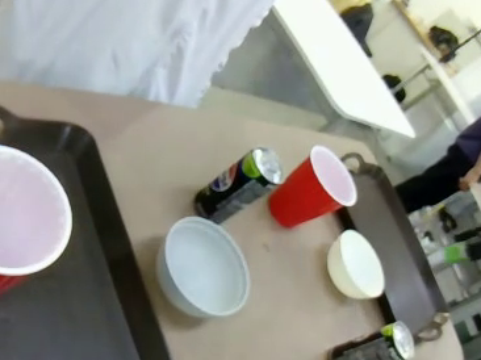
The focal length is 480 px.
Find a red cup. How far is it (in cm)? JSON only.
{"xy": [320, 187], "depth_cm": 63.9}
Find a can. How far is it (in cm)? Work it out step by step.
Pixel: (255, 174)
Edges: (226, 170), (250, 201)
Apparent size = √((250 − 226)² + (201 − 170)²) = 39 px
Actual size ≈ 4.7 cm
Distance from the camera = focal length × actual size / apparent size = 480 × 4.7 / 39 = 57.8 cm
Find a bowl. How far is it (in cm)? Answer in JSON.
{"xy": [203, 268], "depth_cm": 54.8}
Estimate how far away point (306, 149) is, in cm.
89.0
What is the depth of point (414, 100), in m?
3.638
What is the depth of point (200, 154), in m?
0.667
